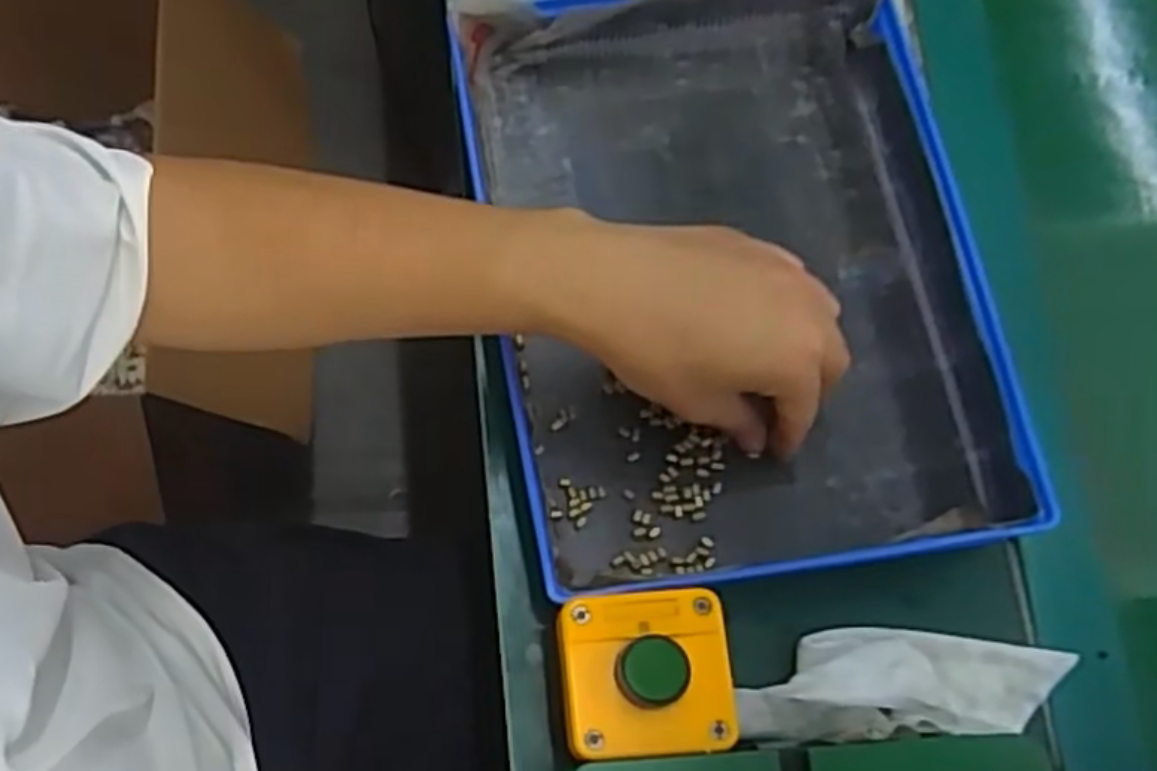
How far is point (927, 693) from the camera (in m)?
0.424
